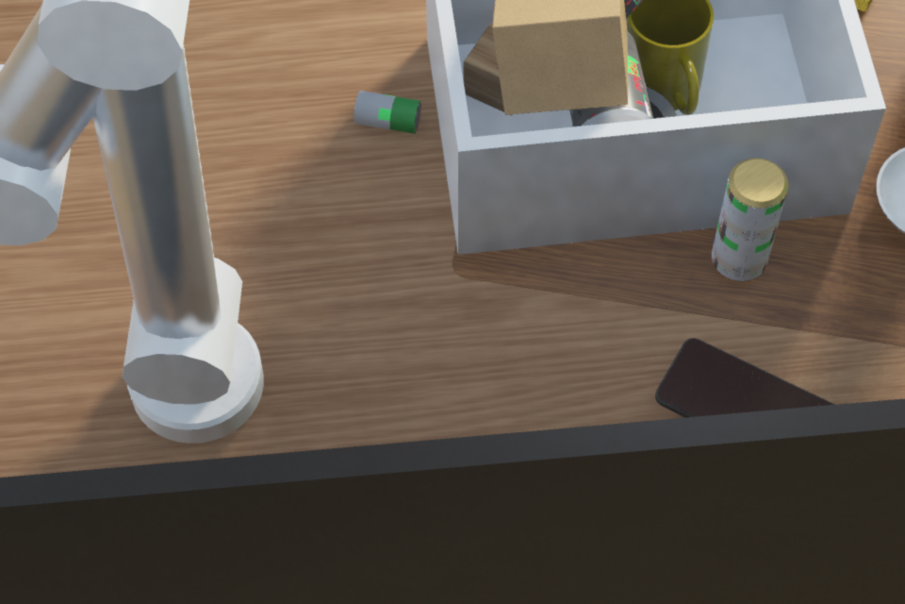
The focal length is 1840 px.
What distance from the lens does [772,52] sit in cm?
186.4

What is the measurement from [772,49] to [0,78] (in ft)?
2.87

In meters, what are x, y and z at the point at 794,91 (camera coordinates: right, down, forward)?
(0.342, -0.211, 1.839)

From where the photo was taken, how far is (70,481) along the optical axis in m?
1.12

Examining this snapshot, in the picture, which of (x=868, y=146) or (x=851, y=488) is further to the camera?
(x=868, y=146)

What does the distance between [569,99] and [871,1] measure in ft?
1.45

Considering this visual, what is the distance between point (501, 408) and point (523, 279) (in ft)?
0.45

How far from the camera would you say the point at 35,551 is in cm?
117.5

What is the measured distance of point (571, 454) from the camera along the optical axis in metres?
1.13

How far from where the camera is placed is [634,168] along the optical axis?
1.66 meters

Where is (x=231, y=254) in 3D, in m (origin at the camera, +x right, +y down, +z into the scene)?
(-0.210, -0.045, 1.748)

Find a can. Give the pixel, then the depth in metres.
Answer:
[748,219], 1.636 metres

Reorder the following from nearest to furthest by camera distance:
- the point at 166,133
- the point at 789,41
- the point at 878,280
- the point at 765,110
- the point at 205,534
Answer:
the point at 205,534 < the point at 166,133 < the point at 765,110 < the point at 878,280 < the point at 789,41

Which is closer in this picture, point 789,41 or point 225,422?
point 225,422

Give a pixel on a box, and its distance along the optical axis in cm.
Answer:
(561,54), 159.9 cm

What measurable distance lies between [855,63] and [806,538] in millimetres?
543

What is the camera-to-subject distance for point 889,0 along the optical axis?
190.1cm

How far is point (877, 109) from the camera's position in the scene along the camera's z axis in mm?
1623

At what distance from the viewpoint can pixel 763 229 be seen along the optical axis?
165.0 cm
